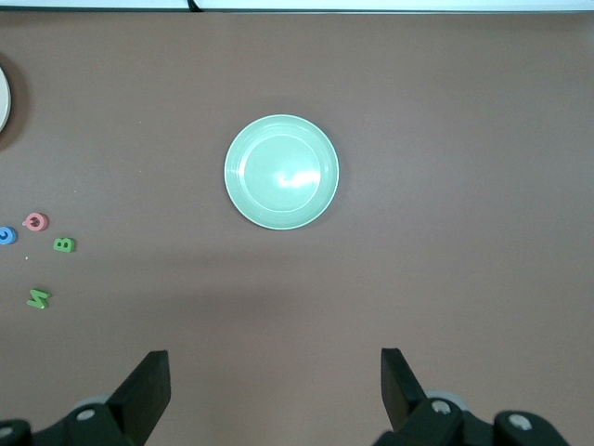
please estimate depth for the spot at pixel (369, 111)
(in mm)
~641 mm
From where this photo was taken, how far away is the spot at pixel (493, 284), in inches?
~26 in
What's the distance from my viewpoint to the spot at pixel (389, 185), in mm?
~646 mm
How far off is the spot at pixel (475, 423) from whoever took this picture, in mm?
~103 mm
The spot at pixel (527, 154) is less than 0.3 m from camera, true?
No
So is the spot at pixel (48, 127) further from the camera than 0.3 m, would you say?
Yes
